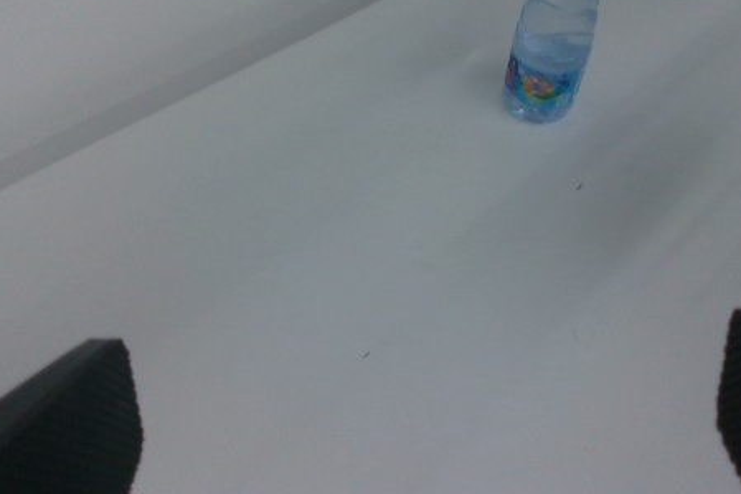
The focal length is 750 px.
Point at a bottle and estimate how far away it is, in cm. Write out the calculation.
Location: (548, 28)
Endpoints: (520, 15), (593, 35)
Size in pixels = sqrt((593 - 520)^2 + (35 - 15)^2) = 76 px
True size ≈ 6.1 cm
Depth = focal length * true size / size in pixels = 750 * 6.1 / 76 = 60.2 cm
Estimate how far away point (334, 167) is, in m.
0.622
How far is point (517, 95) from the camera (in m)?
0.652
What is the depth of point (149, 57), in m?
0.692
